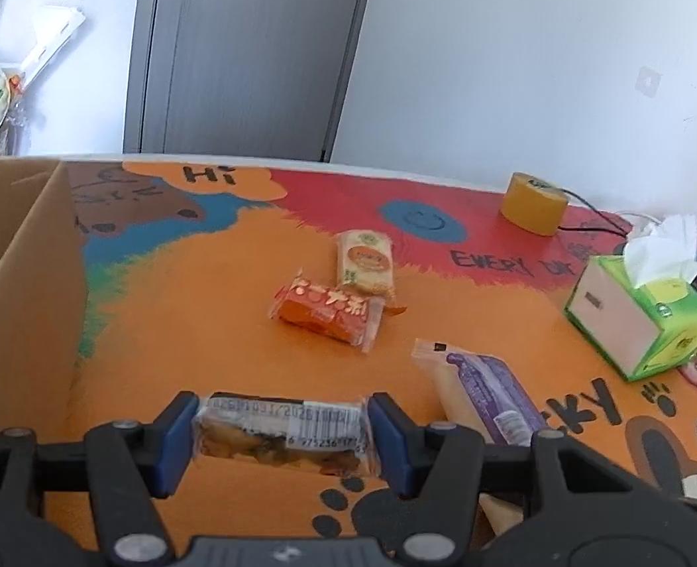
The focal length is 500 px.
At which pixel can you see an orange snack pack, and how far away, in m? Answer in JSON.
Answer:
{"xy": [328, 310], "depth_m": 0.286}

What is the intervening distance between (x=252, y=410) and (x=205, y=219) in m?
0.28

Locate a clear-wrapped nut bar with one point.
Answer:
(285, 434)

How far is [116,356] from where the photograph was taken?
23.6 centimetres

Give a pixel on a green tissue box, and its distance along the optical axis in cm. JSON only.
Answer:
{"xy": [643, 320], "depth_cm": 32.6}

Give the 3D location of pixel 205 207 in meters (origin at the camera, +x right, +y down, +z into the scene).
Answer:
(-0.119, -0.065, 0.401)

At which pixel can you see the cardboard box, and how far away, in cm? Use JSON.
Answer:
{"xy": [26, 267], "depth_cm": 13.8}

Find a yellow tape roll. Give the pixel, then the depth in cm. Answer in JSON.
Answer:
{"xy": [533, 204], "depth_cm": 54.5}

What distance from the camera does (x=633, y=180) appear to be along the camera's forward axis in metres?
0.81

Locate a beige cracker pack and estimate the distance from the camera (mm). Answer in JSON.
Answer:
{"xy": [364, 264], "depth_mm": 334}

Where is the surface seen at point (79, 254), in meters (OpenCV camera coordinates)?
(-0.124, -0.014, 0.205)

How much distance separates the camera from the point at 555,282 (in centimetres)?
45.5

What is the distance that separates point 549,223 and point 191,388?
0.47 metres

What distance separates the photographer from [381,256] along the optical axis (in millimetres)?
350

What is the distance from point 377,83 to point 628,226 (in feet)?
3.83

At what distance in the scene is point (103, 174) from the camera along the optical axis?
0.41m

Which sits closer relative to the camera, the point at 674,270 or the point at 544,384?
the point at 544,384

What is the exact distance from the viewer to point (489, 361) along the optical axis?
0.820 ft

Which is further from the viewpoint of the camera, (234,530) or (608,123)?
(608,123)

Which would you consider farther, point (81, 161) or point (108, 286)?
point (81, 161)

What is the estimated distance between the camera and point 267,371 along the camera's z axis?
0.850 ft

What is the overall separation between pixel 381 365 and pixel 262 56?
171.5cm

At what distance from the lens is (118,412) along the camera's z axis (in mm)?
207
